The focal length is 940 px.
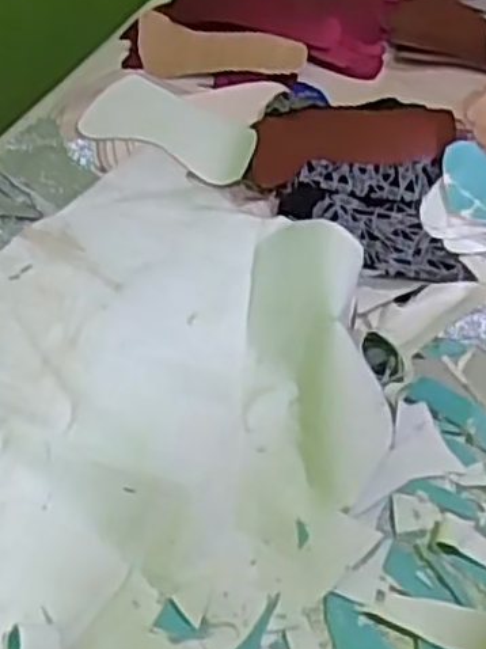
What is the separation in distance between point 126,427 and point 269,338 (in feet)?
0.429

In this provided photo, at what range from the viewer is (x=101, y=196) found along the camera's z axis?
78.2 centimetres

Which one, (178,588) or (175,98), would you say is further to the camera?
(175,98)

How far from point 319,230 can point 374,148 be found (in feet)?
0.431

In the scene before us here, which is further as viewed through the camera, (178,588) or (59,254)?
(59,254)

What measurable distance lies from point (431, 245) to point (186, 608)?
362mm

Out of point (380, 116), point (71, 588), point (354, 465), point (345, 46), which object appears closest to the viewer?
point (71, 588)

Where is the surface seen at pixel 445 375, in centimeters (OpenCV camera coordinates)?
(15.6, 3.8, 73.2)

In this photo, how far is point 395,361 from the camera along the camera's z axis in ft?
2.265

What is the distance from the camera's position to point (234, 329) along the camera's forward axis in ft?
2.372

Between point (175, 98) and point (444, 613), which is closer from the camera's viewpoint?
point (444, 613)

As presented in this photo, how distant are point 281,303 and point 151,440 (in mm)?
151

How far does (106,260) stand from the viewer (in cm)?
73.9

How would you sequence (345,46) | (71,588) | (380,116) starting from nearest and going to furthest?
(71,588)
(380,116)
(345,46)

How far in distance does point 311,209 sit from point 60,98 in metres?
0.257

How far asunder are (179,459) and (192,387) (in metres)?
0.057

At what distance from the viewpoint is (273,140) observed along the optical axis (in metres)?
0.803

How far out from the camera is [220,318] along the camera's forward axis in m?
0.732

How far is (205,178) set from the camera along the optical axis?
0.809m

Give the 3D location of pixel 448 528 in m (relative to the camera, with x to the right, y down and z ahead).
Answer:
(0.138, 0.136, 0.648)

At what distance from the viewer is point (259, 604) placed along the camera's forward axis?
2.019 feet

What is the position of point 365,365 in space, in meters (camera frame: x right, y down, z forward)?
(0.089, 0.029, 0.687)

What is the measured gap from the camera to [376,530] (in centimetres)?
64.0
